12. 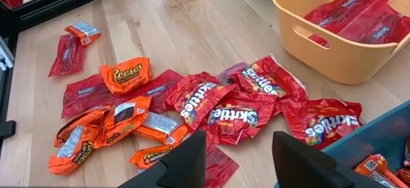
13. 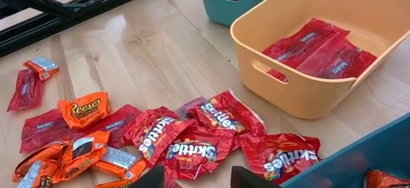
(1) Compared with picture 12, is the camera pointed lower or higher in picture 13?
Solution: Higher.
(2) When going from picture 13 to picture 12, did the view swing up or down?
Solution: Down.
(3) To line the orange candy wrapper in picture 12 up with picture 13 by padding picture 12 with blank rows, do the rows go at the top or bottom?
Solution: Top.
